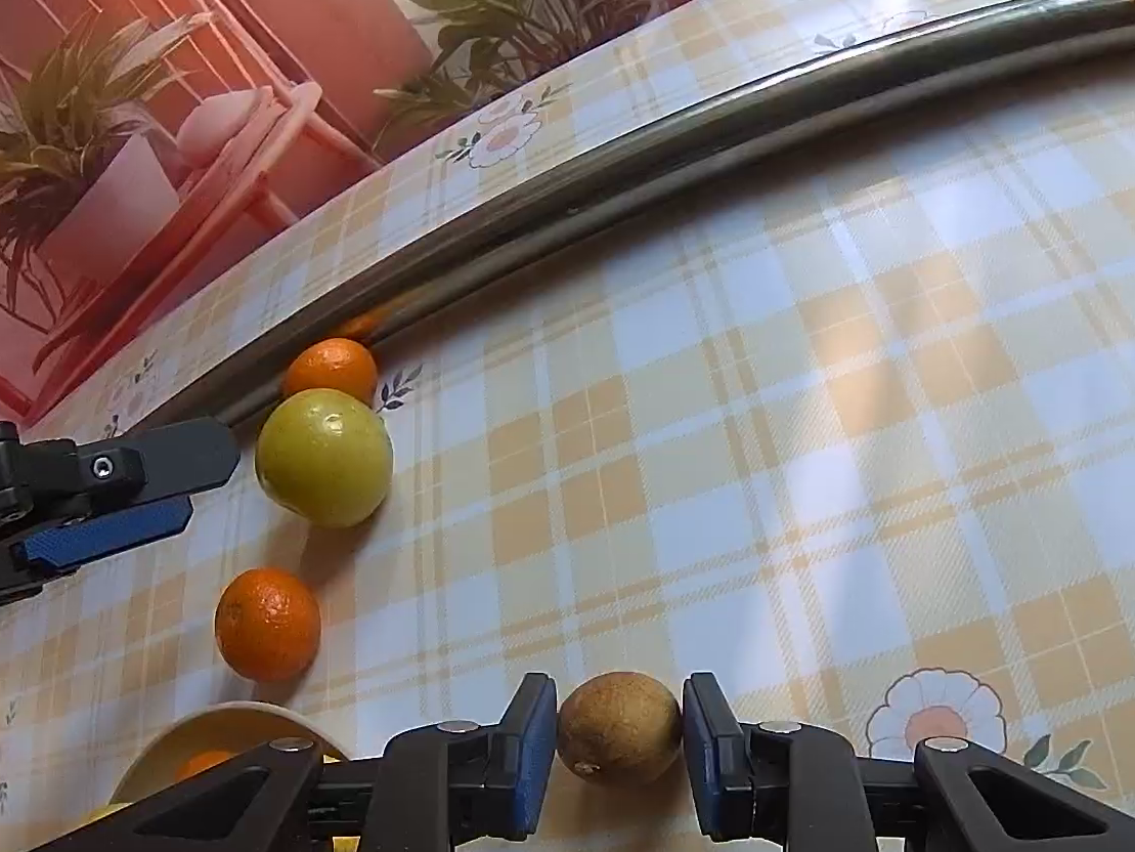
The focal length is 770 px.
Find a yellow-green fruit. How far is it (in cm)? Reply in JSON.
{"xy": [321, 449], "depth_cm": 22.1}
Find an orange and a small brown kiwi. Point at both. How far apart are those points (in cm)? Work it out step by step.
Orange: at (264, 610), depth ≈ 22.0 cm
Small brown kiwi: at (622, 721), depth ≈ 13.8 cm
Gap in the image plane ≈ 11.1 cm
Depth gap = 22.0 - 13.8 = 8.2 cm
Total distance = sqrt(gap in the image plane^2 + depth gap^2) = sqrt(11.1^2 + 8.2^2) = 13.8 cm
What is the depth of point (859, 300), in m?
0.202
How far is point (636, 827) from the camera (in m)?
0.171
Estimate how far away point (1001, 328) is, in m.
0.179
